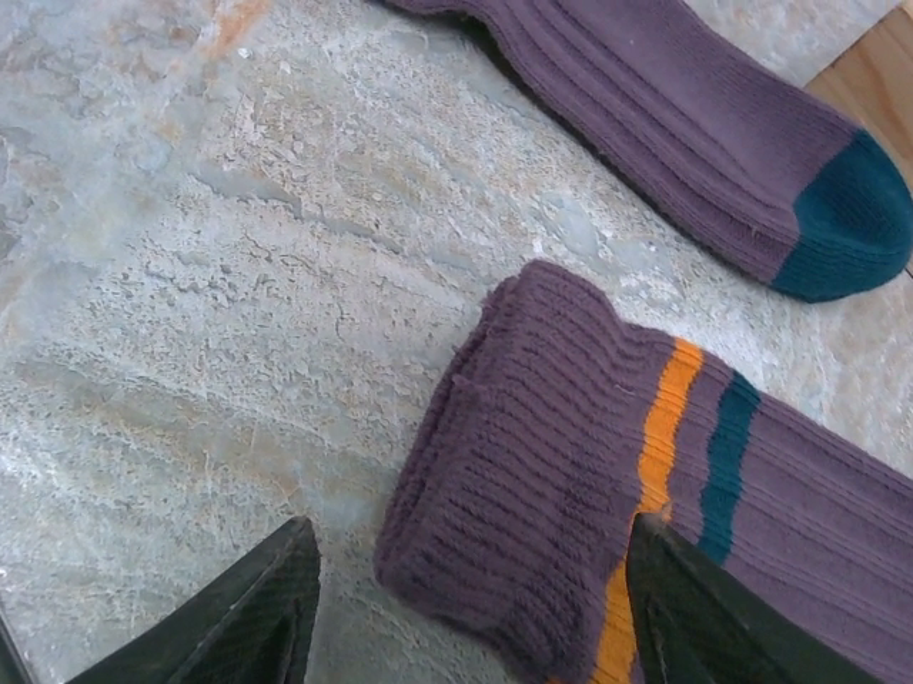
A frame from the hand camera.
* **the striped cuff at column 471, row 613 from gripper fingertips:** 1.2 cm
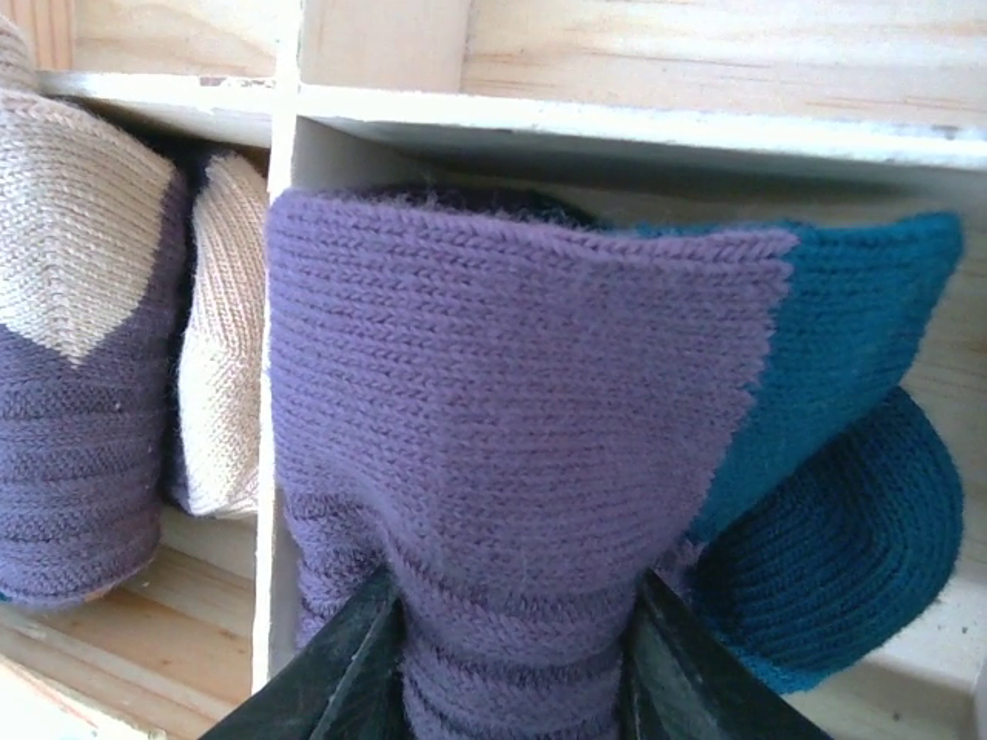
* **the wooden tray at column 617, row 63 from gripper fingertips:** 9.0 cm
